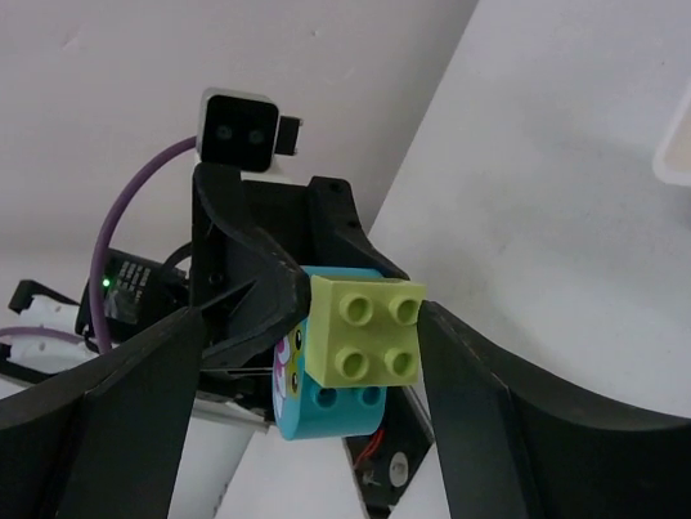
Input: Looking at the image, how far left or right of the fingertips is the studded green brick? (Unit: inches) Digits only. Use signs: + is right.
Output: +0.6
